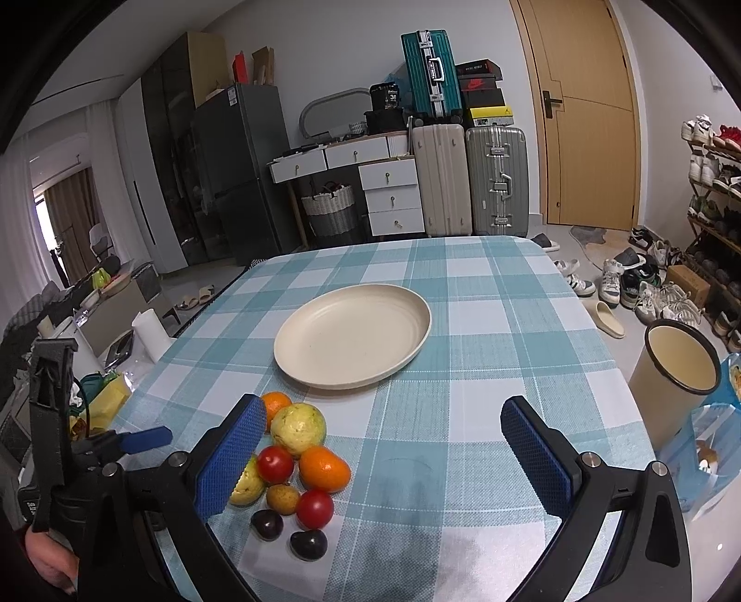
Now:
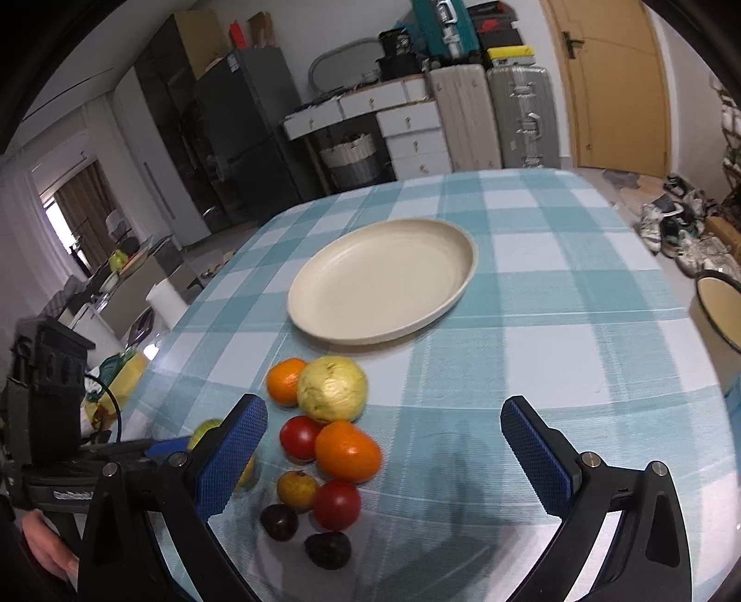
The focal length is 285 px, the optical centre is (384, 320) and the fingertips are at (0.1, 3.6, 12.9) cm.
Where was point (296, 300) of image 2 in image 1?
[280, 349]
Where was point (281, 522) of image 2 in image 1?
[268, 524]
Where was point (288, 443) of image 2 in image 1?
[265, 469]
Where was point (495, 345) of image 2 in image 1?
[442, 394]
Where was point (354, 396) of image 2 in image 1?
[318, 437]
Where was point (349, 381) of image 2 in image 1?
[314, 425]
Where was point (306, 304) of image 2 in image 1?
[289, 353]
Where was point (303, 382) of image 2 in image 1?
[280, 420]
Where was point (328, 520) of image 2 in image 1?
[308, 520]
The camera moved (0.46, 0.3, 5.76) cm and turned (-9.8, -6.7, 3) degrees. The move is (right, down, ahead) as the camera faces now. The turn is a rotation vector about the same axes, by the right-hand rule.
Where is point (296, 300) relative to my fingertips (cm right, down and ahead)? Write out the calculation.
Match in image 1: (280, 349)
Lens distortion: too large to triangulate
Depth ≈ 27.6 cm
Right of the camera ≈ -8.8 cm
Down from the camera ≈ -2.0 cm
Offset = (right, down, depth) - fingertips = (-8.8, -2.0, 27.6) - (0.1, 3.6, 12.9) = (-8.9, -5.6, 14.7) cm
Is that point where the fingertips would close? no
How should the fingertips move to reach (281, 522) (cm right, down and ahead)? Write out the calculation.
Match in image 1: (268, 524)
Lens distortion: too large to triangulate
Depth ≈ 12.6 cm
Right of the camera ≈ -5.9 cm
Down from the camera ≈ 11.7 cm
Offset = (right, down, depth) - fingertips = (-5.9, 11.7, 12.6) - (0.1, 3.6, 12.9) = (-6.0, 8.1, -0.3) cm
Is that point where the fingertips would close? no
